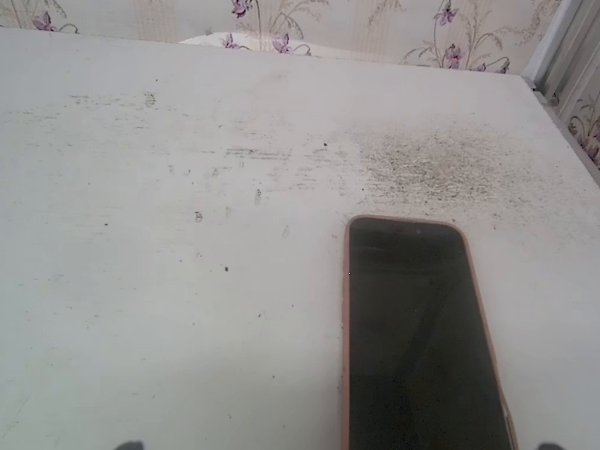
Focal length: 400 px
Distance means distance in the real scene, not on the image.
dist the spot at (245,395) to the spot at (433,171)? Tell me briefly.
Around 7.9 inches.
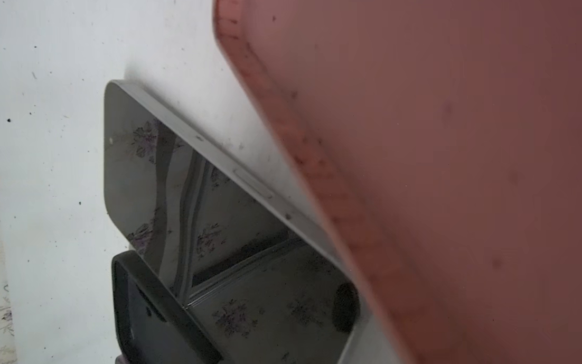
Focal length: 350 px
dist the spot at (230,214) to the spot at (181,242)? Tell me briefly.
Around 1.6 inches.
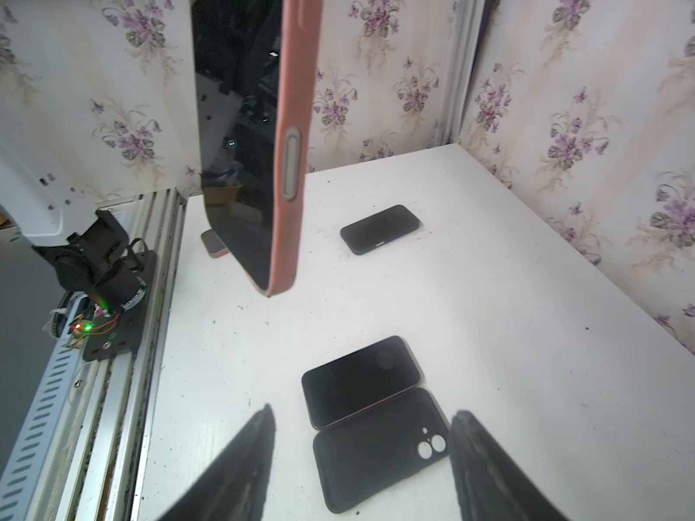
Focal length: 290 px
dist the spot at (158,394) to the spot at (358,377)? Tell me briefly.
Around 10.4 inches.
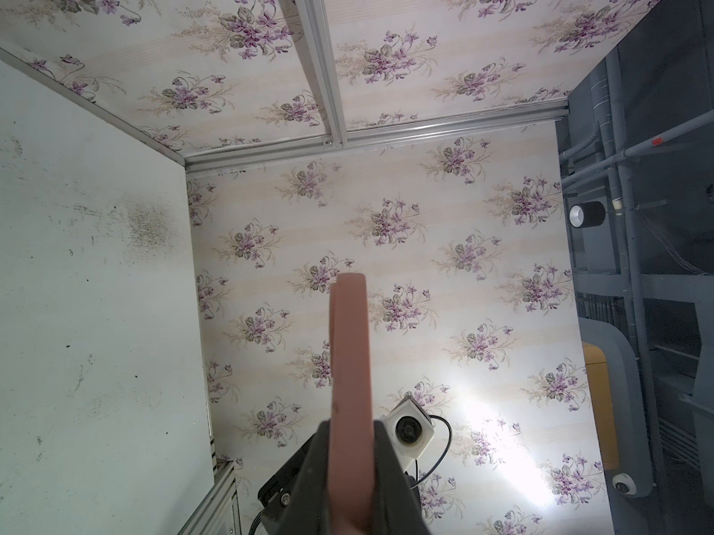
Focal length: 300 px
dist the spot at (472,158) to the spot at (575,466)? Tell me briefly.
Around 30.4 inches.
